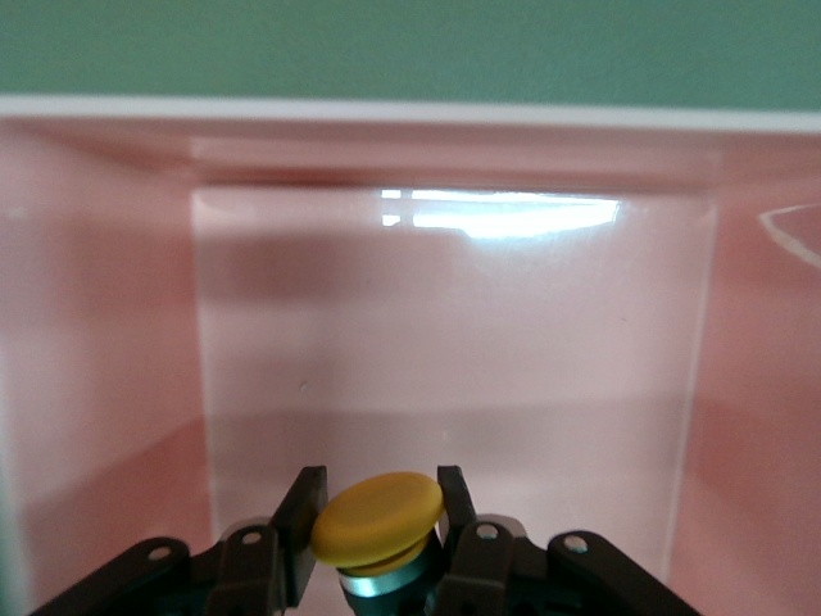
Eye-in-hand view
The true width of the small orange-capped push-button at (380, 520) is 4 cm.
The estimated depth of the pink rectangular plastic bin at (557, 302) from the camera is 21 cm.
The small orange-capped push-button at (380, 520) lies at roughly 13 cm from the camera.
